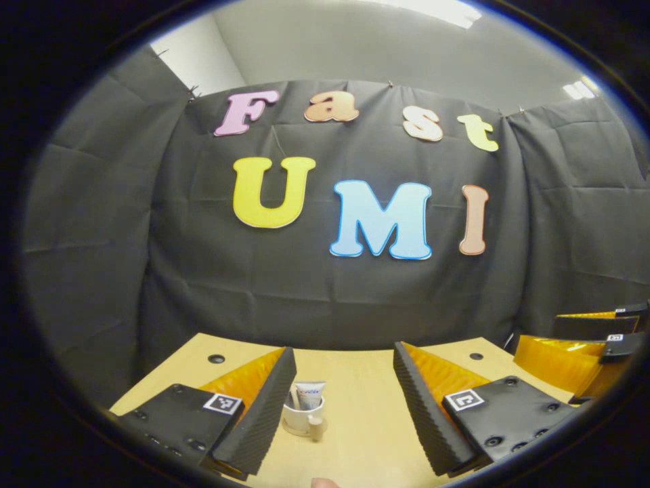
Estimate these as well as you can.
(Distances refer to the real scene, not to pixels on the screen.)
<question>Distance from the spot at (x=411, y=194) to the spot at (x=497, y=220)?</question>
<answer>47.5 centimetres</answer>
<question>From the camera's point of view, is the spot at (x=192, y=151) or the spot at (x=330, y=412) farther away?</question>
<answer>The spot at (x=192, y=151)</answer>
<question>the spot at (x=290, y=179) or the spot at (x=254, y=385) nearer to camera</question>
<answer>The spot at (x=254, y=385)</answer>
